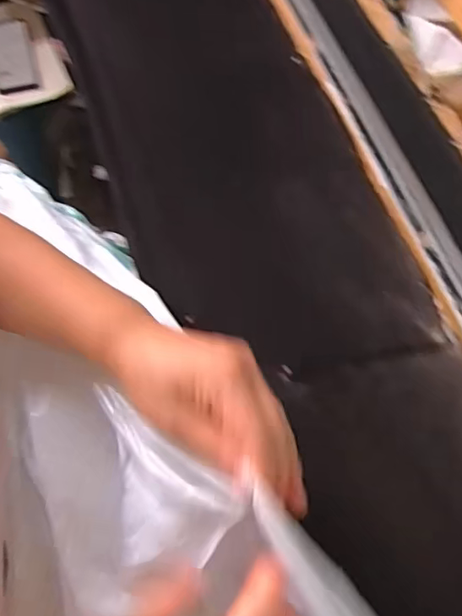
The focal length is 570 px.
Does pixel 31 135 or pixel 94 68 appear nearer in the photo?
pixel 94 68

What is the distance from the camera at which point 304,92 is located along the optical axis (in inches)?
21.68

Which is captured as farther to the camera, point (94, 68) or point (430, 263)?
point (94, 68)

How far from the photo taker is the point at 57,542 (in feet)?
1.21

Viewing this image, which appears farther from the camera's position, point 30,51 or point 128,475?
point 30,51

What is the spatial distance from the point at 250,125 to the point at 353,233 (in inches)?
5.94

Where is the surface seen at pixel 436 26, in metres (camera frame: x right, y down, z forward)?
(0.215, -0.295, 0.582)

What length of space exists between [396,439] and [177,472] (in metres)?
0.18

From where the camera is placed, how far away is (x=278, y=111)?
548mm

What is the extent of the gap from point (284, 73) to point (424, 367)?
31.9 centimetres

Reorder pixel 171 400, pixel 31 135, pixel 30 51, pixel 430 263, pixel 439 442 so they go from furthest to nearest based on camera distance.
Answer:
1. pixel 31 135
2. pixel 30 51
3. pixel 430 263
4. pixel 439 442
5. pixel 171 400

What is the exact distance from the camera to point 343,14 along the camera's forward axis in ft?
1.64

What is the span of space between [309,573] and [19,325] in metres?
0.24

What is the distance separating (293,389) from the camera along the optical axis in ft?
1.48

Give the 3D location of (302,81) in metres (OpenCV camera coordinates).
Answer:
(0.072, -0.227, 0.556)

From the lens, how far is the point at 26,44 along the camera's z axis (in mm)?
957

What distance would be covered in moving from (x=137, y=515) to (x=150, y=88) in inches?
16.13

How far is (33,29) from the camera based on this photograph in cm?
97.2

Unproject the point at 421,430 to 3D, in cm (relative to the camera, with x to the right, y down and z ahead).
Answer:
(14.4, 9.2, 44.2)

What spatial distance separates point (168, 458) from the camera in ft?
1.16

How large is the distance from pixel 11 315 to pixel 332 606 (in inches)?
10.43

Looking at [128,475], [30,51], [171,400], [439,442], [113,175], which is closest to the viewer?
[171,400]

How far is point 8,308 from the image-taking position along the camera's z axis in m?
0.38
